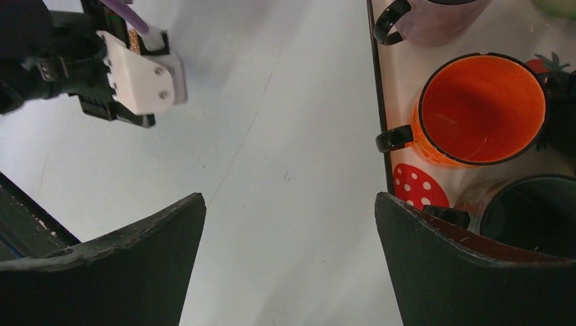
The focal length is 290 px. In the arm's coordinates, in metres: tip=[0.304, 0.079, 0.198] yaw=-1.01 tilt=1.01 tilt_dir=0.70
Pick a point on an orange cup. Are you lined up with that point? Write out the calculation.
Orange cup: at (477, 119)
Spot straight below the gripper: (325, 197)
Error right in the image ~ 0.154 m
Error up in the image ~ 0.078 m
Image right, in the arm's axes = (cos(yaw), sin(yaw)) = (cos(-1.01), sin(-1.01)) = (0.532, -0.847)
Image up, in the arm's axes = (-sin(yaw), cos(yaw)) = (0.847, 0.532)
Move = error right * image right + error up * image up = 0.154 * (0.532, -0.847) + 0.078 * (0.847, 0.532) = (0.148, -0.089) m
Goal = tip + move = (0.304, 0.079) + (0.148, -0.089) = (0.452, -0.010) m
Length of the move = sqrt(0.148**2 + (-0.089)**2) = 0.173 m
Lined up (within 0.02 m)? 0.173 >= 0.02, so no
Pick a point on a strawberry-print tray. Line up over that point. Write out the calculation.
Strawberry-print tray: at (515, 30)
Spot straight below the gripper: (325, 197)
Error right in the image ~ 0.197 m
Error up in the image ~ 0.169 m
Image right, in the arm's axes = (cos(yaw), sin(yaw)) = (cos(-1.01), sin(-1.01)) = (0.532, -0.847)
Image up, in the arm's axes = (-sin(yaw), cos(yaw)) = (0.847, 0.532)
Move = error right * image right + error up * image up = 0.197 * (0.532, -0.847) + 0.169 * (0.847, 0.532) = (0.248, -0.077) m
Goal = tip + move = (0.304, 0.079) + (0.248, -0.077) = (0.552, 0.002) m
Length of the move = sqrt(0.248**2 + (-0.077)**2) = 0.260 m
Lined up to begin with (within 0.02 m)? 0.260 >= 0.02, so no
